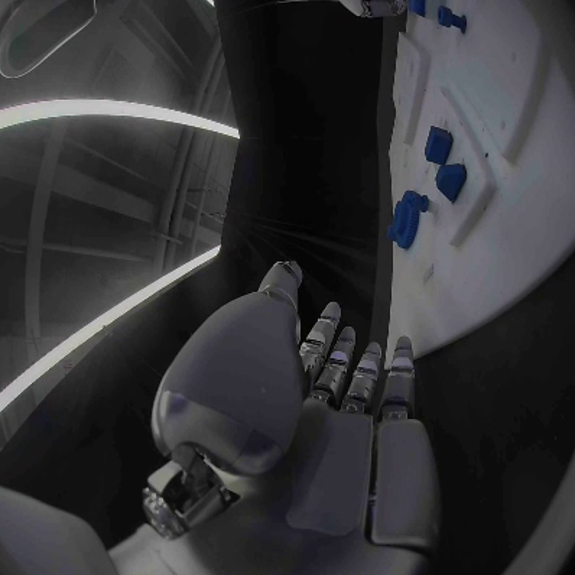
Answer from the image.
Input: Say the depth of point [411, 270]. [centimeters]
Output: About 20.2 cm
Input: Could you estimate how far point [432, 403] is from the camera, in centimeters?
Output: About 11.9 cm
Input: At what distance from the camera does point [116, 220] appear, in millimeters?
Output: About 1522 mm
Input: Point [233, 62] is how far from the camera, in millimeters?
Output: About 969 mm
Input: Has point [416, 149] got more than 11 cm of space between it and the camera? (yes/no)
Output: Yes
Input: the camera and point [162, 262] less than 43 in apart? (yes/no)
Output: No
